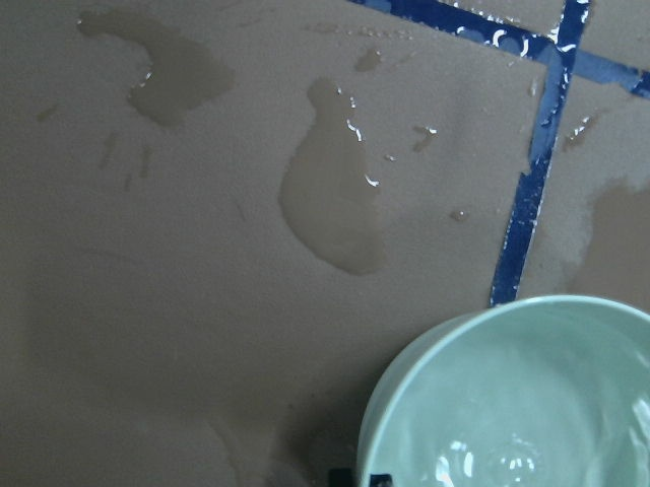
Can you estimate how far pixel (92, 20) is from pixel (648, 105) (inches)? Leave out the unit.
8.0
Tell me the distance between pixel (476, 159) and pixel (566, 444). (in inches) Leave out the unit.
4.3
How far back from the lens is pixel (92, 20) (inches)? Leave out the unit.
6.1
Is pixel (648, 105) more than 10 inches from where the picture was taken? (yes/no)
no
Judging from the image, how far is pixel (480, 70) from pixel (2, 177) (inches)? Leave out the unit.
6.6
